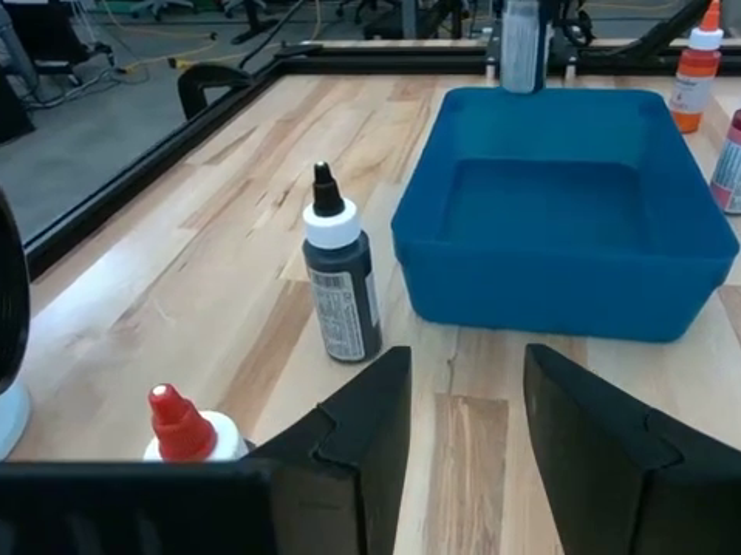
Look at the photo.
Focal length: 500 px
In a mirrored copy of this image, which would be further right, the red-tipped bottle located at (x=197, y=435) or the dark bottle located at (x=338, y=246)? the red-tipped bottle
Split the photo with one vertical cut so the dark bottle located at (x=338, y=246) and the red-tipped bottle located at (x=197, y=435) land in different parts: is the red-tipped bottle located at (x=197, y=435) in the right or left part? left
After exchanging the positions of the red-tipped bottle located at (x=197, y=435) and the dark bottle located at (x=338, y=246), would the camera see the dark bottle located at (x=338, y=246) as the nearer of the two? yes
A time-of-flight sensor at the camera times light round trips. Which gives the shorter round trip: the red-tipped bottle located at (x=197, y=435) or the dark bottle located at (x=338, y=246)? the red-tipped bottle
